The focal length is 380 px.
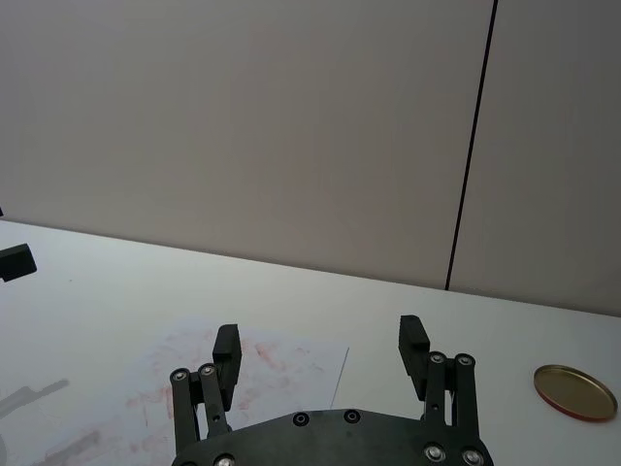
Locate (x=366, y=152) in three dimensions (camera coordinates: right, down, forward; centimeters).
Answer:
(7.3, -10.2, 48.5)

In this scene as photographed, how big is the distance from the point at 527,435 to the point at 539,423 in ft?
0.067

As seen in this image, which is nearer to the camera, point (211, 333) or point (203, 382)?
point (203, 382)

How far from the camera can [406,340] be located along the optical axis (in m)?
0.156

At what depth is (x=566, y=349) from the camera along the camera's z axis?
416mm

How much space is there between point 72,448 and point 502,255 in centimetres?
49.3

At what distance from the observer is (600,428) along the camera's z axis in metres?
0.326

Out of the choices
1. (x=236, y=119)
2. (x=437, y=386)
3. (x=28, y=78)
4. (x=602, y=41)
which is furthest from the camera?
(x=28, y=78)

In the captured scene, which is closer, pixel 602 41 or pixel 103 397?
pixel 103 397

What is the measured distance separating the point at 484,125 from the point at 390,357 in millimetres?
282

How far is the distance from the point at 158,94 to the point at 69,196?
0.261 metres

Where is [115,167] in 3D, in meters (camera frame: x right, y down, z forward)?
(-0.301, -0.103, 0.592)

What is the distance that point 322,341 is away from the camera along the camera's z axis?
42.3 cm

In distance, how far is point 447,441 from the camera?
0.091 meters

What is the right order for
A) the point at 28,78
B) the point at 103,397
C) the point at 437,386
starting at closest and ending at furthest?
1. the point at 437,386
2. the point at 103,397
3. the point at 28,78

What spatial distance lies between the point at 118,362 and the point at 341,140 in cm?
35.5

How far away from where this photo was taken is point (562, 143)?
1.386 ft

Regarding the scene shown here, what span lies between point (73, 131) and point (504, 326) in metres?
0.667

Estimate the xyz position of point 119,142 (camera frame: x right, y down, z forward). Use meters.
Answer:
(-0.285, -0.137, 0.573)

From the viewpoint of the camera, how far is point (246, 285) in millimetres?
520

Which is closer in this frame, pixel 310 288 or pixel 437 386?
pixel 437 386

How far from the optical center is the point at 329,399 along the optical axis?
34.8 centimetres

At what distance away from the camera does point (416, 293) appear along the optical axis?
1.675 feet
